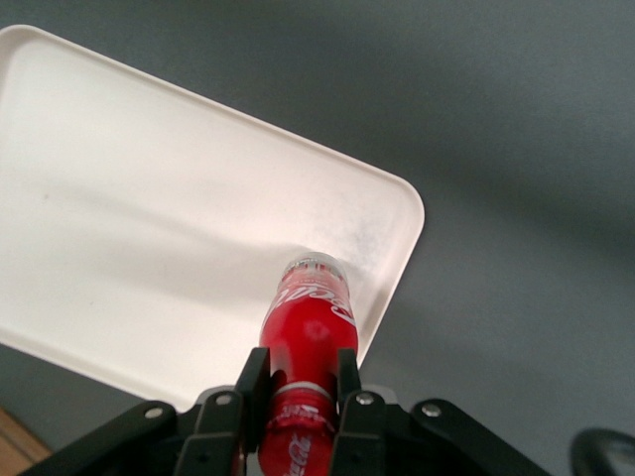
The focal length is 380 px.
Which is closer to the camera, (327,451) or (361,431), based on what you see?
(361,431)

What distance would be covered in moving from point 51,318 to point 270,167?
0.24 meters

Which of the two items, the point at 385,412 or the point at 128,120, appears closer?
the point at 385,412

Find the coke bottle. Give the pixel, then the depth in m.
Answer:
[309, 332], 0.163 m

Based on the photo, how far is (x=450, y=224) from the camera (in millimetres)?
326

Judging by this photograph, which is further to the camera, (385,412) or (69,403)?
(69,403)

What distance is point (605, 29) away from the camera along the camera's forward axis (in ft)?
0.99

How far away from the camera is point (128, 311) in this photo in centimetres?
33.9

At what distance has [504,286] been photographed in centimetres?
33.3

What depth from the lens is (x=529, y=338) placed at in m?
0.34

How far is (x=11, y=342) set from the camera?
1.130 feet

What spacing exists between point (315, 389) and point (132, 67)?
0.30 m

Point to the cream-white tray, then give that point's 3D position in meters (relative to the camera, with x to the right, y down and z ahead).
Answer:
(149,218), at (-0.148, -0.017, 0.327)

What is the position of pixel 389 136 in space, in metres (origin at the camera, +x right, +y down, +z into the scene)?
(0.056, -0.084, 0.315)

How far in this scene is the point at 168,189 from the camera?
1.059 ft

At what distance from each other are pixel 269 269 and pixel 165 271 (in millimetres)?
91

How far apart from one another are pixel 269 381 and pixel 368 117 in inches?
9.28

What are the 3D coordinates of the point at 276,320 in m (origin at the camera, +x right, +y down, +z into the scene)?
(-0.021, 0.038, 0.178)

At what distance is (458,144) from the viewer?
12.44 inches
